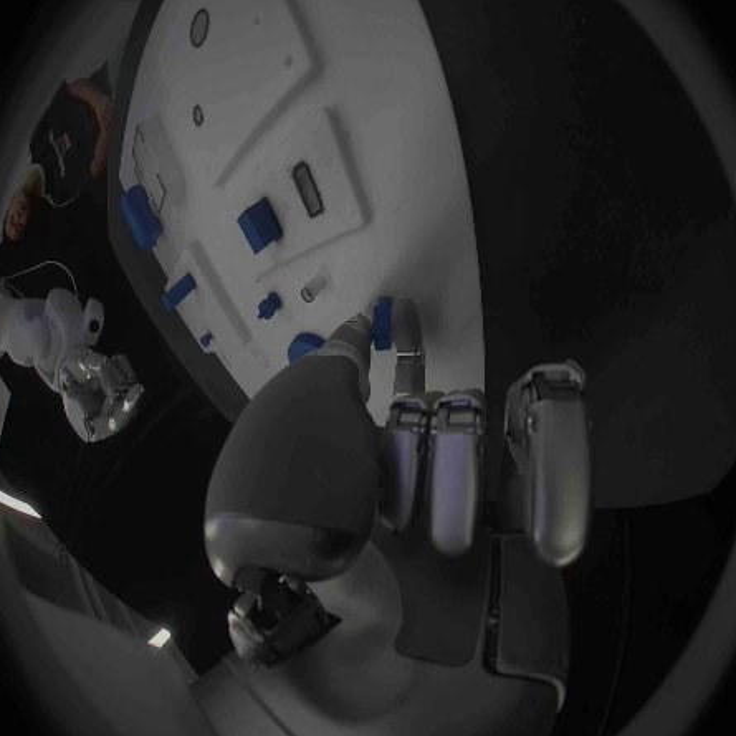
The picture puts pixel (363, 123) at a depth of 0.080 m.
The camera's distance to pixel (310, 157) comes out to 0.090 m.
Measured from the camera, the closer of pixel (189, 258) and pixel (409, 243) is pixel (409, 243).
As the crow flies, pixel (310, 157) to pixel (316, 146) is 0.006 m.
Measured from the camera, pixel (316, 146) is 0.086 m away.
